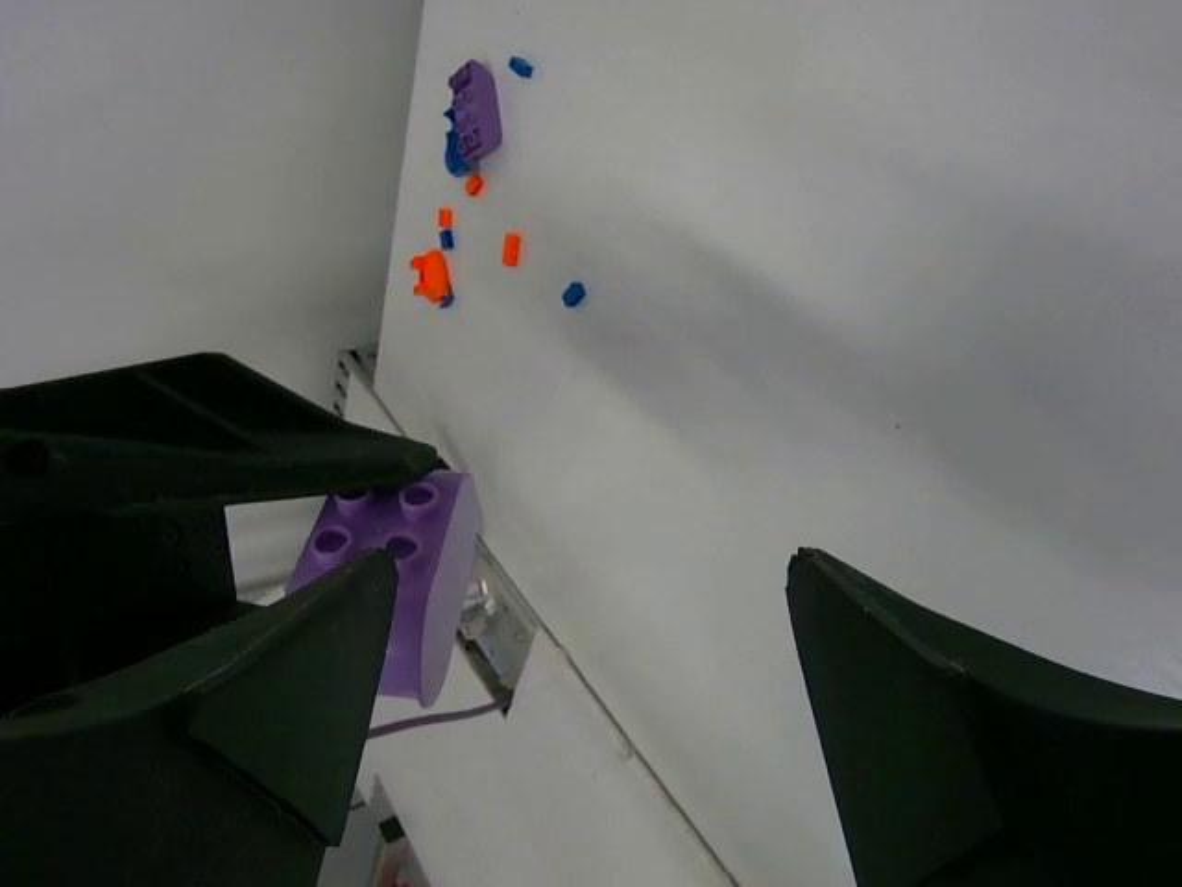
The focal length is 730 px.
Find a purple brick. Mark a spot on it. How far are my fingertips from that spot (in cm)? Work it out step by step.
Where the fingertips would meet: at (590, 558), depth: about 14.9 cm
Purple brick: at (473, 87), depth: about 52.4 cm
Forward = object depth - fingertip depth = 52.4 - 14.9 = 37.5 cm
Right of the fingertips: about -9.2 cm
Down from the fingertips: about -28.6 cm
Distance = sqrt(forward^2 + right^2 + down^2) = sqrt(37.5^2 + (-9.2)^2 + (-28.6)^2) = 48.1 cm
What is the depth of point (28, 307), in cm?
64.2
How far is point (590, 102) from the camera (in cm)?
46.0
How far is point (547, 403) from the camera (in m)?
0.549
